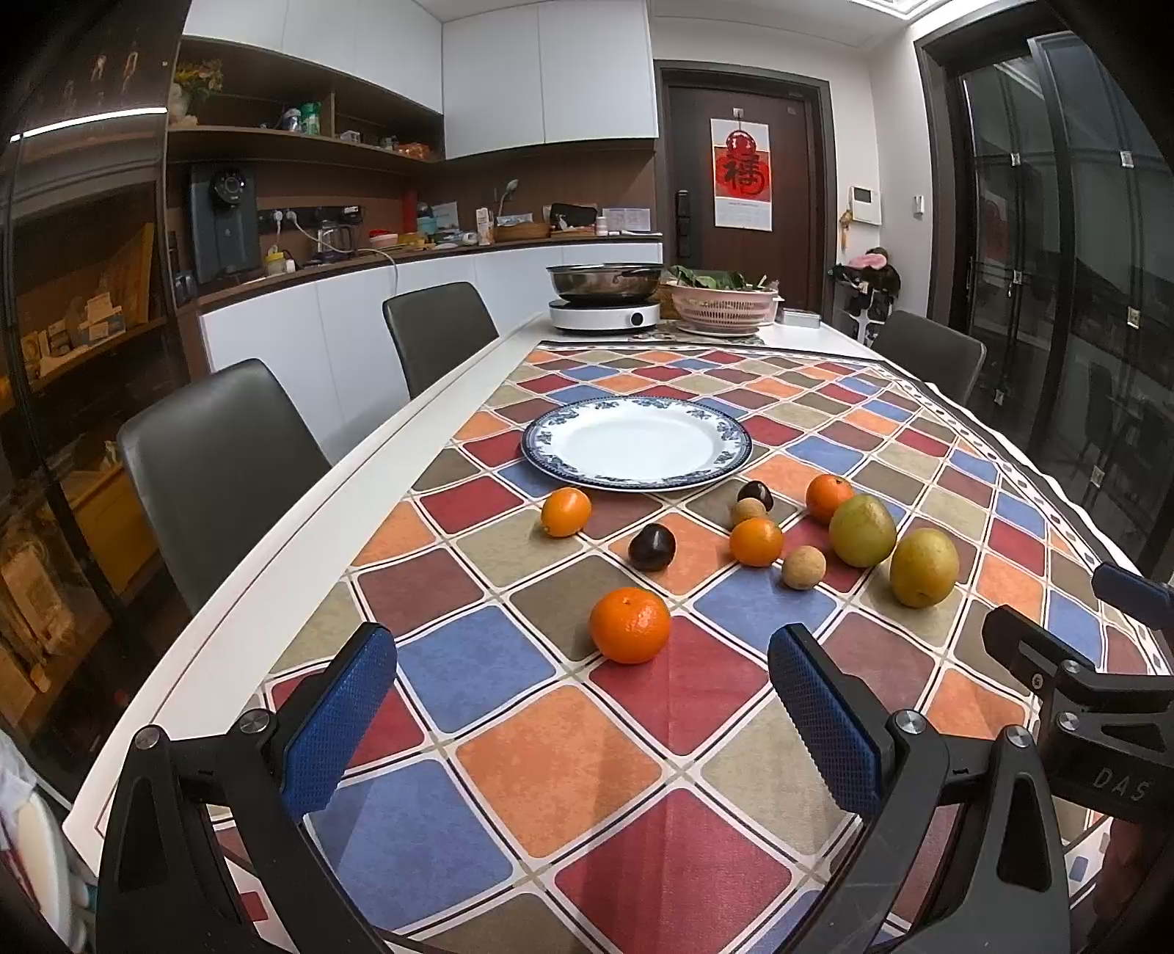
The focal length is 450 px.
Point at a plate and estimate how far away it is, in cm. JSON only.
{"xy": [601, 442], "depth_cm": 43.7}
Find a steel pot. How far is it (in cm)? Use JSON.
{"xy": [577, 282], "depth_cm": 87.5}
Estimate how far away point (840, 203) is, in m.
1.73
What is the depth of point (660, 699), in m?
0.20
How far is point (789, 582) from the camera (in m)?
0.25
